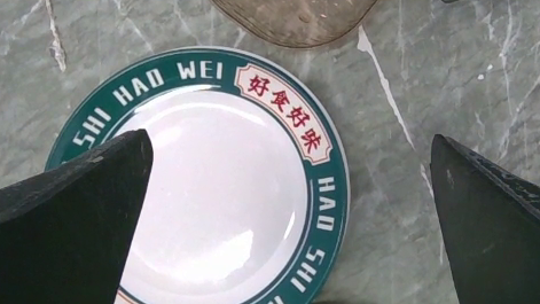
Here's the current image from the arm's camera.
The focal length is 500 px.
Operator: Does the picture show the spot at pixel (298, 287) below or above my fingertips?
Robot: Below
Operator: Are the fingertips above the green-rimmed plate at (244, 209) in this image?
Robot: Yes
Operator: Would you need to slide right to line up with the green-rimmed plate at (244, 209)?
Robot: No
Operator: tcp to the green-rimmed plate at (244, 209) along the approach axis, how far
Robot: Approx. 67 millimeters
